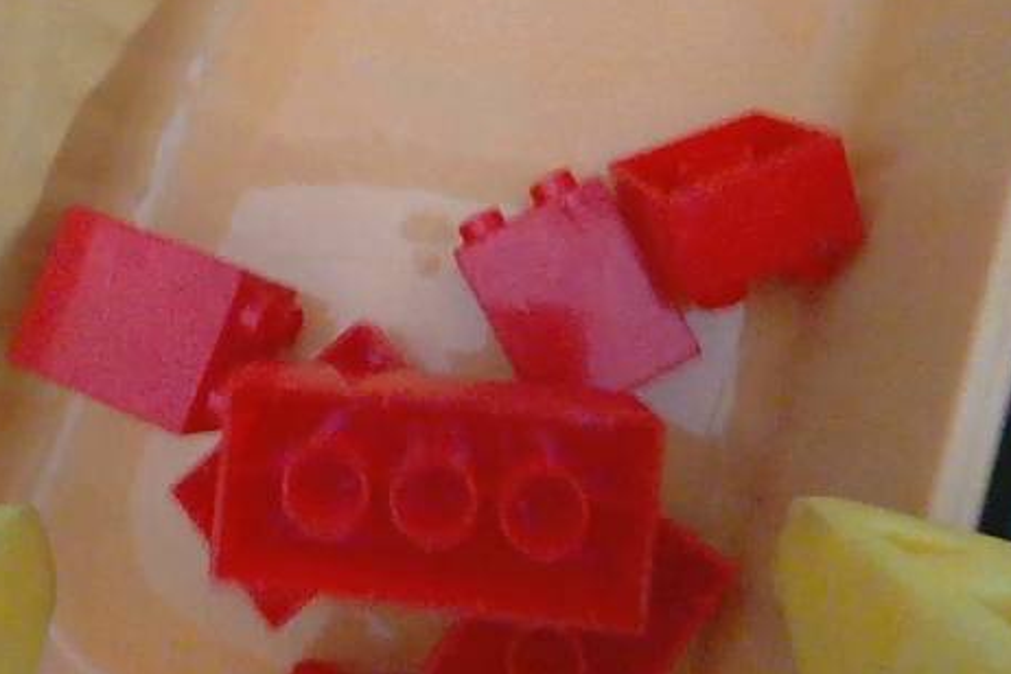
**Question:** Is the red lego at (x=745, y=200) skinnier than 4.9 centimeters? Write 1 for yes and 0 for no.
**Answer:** 1

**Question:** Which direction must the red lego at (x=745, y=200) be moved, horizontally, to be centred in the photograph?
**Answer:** Left

